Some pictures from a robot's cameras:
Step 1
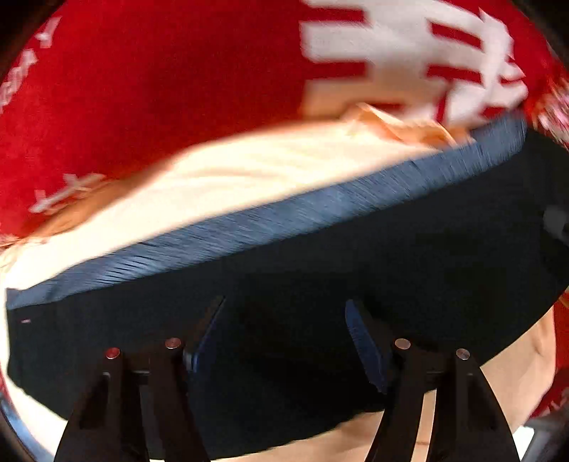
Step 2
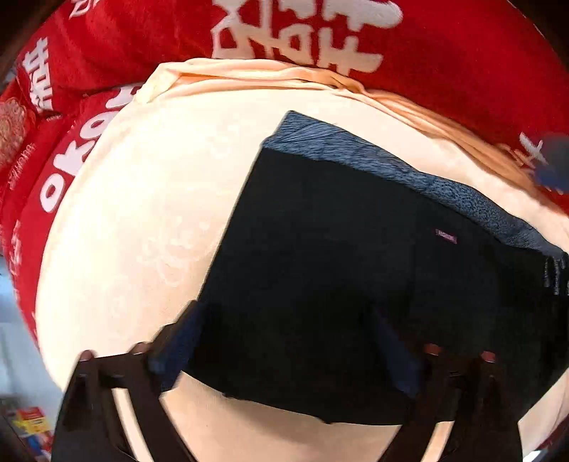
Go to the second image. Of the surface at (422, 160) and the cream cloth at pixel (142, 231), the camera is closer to the cream cloth at pixel (142, 231).
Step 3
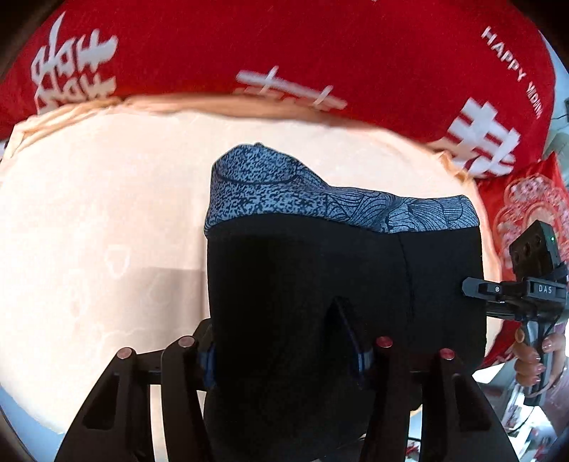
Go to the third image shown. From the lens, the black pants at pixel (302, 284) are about 103 mm away.
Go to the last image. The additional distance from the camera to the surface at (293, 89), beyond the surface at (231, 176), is 115 mm.
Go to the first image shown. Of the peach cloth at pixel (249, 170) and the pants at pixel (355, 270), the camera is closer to the pants.
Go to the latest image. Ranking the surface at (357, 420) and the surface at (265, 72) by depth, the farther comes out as the surface at (265, 72).
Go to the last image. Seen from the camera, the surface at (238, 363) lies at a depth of 81 mm.
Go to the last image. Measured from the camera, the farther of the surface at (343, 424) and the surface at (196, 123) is the surface at (196, 123).
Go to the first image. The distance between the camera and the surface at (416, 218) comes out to 160 mm.
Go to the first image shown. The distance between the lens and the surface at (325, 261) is 154 mm.
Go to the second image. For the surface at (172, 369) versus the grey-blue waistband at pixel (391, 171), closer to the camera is the surface at (172, 369).
